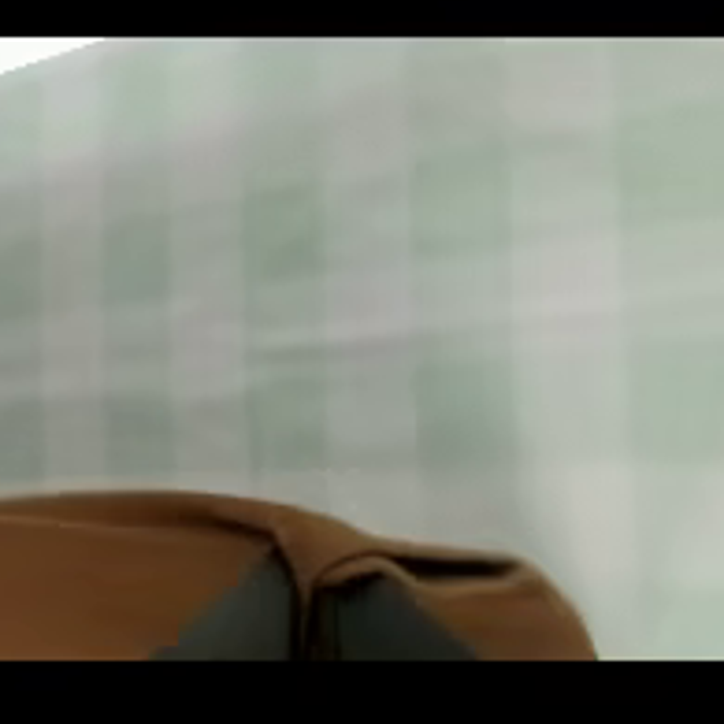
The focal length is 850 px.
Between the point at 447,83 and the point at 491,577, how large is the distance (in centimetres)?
19.5

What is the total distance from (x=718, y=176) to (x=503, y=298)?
8.3cm

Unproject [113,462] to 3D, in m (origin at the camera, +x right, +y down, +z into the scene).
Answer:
(-0.121, 0.049, 0.405)

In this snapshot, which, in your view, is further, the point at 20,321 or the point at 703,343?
the point at 20,321

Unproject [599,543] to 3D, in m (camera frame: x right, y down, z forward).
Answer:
(0.085, 0.066, 0.311)

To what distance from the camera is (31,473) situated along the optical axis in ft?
1.395

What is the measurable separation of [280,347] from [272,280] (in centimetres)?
3.0

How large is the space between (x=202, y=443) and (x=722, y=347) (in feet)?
0.711

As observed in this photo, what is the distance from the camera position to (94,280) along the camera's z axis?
41.6 cm

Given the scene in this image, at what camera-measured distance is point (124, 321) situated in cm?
40.7

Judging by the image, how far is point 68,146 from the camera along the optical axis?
427 mm

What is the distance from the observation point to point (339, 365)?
360 millimetres

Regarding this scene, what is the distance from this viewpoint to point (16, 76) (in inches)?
17.51

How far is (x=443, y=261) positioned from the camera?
1.127 ft

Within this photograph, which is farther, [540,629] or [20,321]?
[20,321]

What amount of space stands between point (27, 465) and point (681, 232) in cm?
32.2

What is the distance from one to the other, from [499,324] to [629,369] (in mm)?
50

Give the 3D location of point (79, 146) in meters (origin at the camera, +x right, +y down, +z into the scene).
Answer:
(-0.142, -0.108, 0.423)

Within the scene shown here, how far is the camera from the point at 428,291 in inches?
13.59

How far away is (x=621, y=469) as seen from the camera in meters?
0.310
